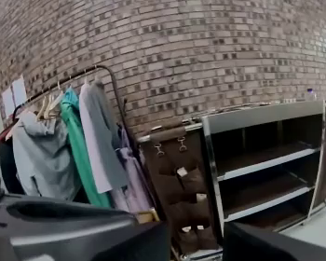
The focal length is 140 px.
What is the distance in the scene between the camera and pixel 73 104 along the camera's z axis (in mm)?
782

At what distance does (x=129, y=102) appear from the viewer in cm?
114.7

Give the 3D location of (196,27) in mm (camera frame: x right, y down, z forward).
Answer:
(223, -829, 1004)

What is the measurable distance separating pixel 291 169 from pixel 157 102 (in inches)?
49.64

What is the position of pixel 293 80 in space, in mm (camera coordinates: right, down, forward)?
(1187, -540, 958)

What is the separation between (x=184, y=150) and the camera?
64.0cm

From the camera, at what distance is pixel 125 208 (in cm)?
90.3

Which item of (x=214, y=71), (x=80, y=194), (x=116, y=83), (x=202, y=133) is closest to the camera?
(x=202, y=133)

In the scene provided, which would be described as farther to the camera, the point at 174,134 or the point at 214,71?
the point at 214,71

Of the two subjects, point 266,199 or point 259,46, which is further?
point 259,46

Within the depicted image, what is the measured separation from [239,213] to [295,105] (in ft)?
2.303

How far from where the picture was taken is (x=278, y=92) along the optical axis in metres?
0.997

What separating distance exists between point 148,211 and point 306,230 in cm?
133.7

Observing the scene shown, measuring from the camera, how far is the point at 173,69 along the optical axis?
1075 mm

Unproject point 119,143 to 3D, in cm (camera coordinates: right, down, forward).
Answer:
(-27.5, 7.5, 90.9)

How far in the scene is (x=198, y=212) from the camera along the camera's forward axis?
2.209 ft

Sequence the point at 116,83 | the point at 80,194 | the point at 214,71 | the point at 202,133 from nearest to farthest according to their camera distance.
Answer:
1. the point at 202,133
2. the point at 116,83
3. the point at 214,71
4. the point at 80,194

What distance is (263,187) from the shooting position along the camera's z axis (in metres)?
0.800

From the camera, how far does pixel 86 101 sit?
729 millimetres

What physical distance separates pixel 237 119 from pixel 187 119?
556 mm

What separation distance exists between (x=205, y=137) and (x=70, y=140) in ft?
2.386

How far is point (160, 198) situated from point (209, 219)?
0.317 meters

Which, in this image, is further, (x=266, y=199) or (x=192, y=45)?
(x=192, y=45)
